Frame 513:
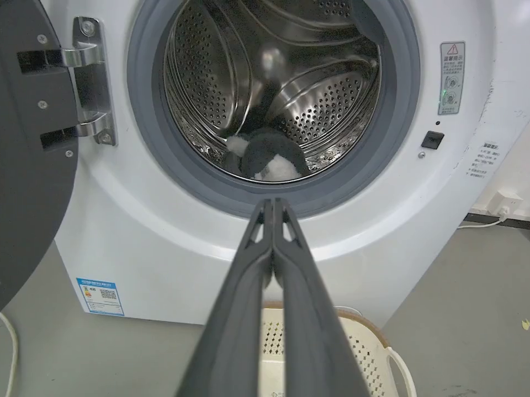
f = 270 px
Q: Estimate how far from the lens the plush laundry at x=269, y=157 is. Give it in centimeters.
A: 55.3
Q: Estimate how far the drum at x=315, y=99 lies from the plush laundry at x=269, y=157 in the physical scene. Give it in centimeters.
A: 24.6
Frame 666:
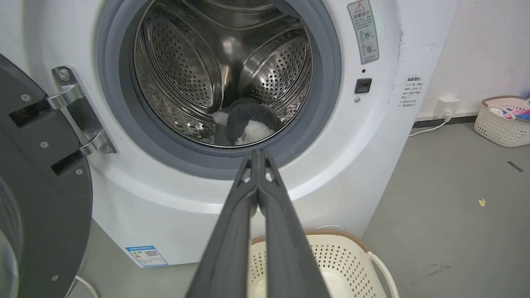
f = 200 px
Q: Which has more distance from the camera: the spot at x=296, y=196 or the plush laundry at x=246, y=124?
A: plush laundry at x=246, y=124
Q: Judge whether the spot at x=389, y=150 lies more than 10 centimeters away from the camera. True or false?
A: true
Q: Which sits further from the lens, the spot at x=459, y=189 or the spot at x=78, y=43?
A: spot at x=459, y=189
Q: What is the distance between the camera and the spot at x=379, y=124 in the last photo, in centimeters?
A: 31.7
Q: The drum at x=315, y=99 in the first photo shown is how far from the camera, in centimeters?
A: 68.1
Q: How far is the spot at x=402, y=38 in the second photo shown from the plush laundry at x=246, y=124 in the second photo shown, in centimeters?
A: 36.7
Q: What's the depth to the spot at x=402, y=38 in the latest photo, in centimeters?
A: 24.4
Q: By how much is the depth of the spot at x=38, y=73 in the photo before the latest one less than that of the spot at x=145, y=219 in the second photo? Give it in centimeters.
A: 17.1
